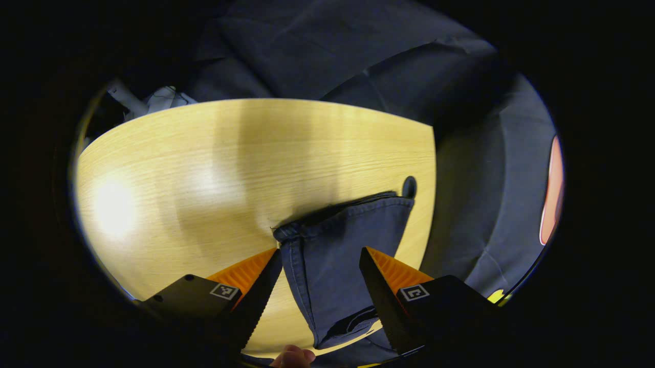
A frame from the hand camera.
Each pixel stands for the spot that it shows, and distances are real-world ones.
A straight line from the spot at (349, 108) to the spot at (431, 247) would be 50.3 centimetres long.
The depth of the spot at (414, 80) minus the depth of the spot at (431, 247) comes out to -7.7 centimetres.
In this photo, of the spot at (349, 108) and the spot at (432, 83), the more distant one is the spot at (432, 83).
